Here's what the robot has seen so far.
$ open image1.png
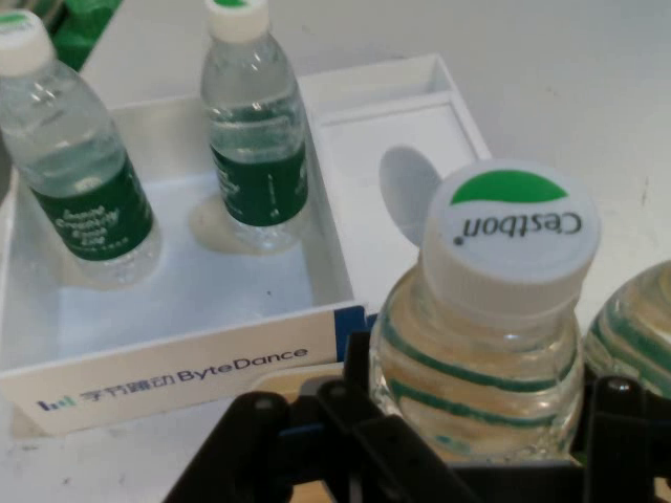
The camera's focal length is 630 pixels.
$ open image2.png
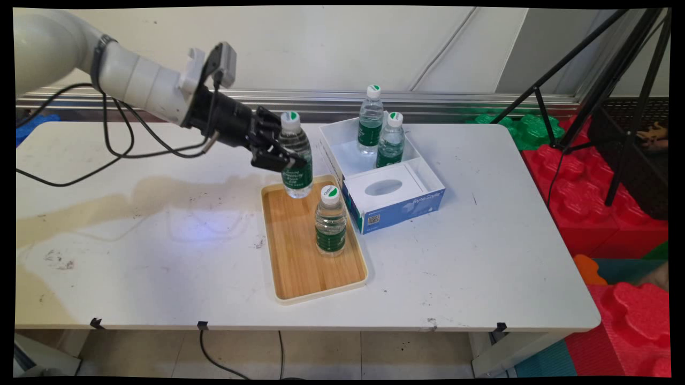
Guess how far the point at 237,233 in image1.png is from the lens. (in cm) Around 45.1 cm.
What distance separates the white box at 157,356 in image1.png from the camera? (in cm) Around 33.3 cm.
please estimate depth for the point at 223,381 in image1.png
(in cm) Around 36.9 cm.
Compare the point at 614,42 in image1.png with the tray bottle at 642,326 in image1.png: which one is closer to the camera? The tray bottle at 642,326 in image1.png.
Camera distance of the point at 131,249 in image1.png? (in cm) Around 41.3 cm.
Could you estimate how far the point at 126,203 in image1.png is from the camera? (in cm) Around 38.9 cm.
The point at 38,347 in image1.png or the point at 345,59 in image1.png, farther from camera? The point at 345,59 in image1.png.
